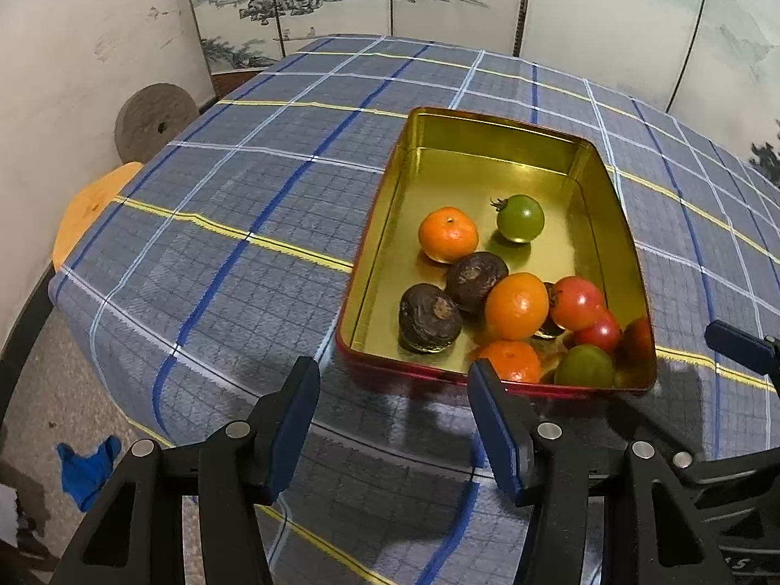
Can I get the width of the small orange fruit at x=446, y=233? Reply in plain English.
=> A gripper closing on the small orange fruit at x=446, y=233 needs an opening of about 0.038 m.
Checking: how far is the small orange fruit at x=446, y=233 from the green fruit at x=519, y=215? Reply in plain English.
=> The actual distance between the small orange fruit at x=446, y=233 and the green fruit at x=519, y=215 is close to 0.059 m.
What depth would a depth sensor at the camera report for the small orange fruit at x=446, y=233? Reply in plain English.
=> Along the camera's viewing axis, the small orange fruit at x=446, y=233 is 0.214 m out.
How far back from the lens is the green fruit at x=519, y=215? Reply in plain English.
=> The distance between the camera and the green fruit at x=519, y=215 comes out to 0.225 m.
